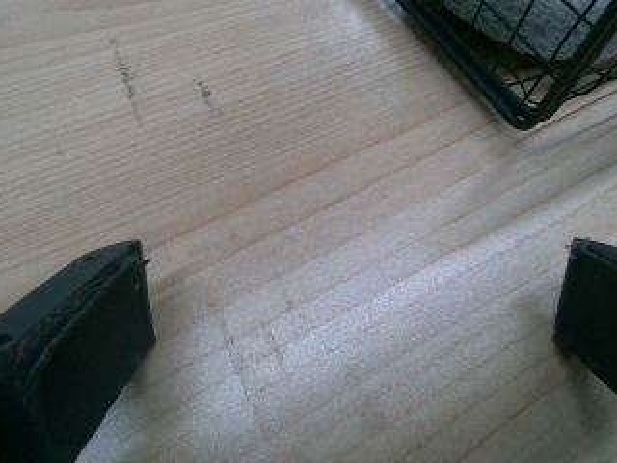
Input: What distance is pixel (147, 157) from the camera at? (Unit: centimeters) Round it. Reply in plain English.
Output: From the viewpoint of this photo, pixel (147, 157) is 12 centimeters away.
Input: If I'm looking through this camera, how far away is pixel (375, 105)? (Unit: centimeters) Round it. Reply in plain English.
Output: The image puts pixel (375, 105) at a depth of 13 centimeters.
Input: What margin of depth does pixel (367, 215) have over pixel (336, 404)? (Unit: centimeters) Round it. Reply in plain English.
Output: From the viewpoint, pixel (367, 215) is farther than pixel (336, 404) by approximately 2 centimeters.
Input: Which would the camera see as farther away: pixel (392, 259) or pixel (134, 37)? Reply in plain English.
Output: Of the two, pixel (392, 259) and pixel (134, 37), the farther is pixel (134, 37).
Input: What's the camera depth reading for pixel (430, 108)? (Unit: centimeters) Round it. Reply in plain English.
Output: Pixel (430, 108) has a depth from the camera of 13 centimeters.
Input: Estimate the distance that separates pixel (375, 105) and pixel (134, 37). (Unit: centimeters) Round it. Reply in plain English.
Output: Going straight from pixel (375, 105) to pixel (134, 37) covers 8 centimeters.
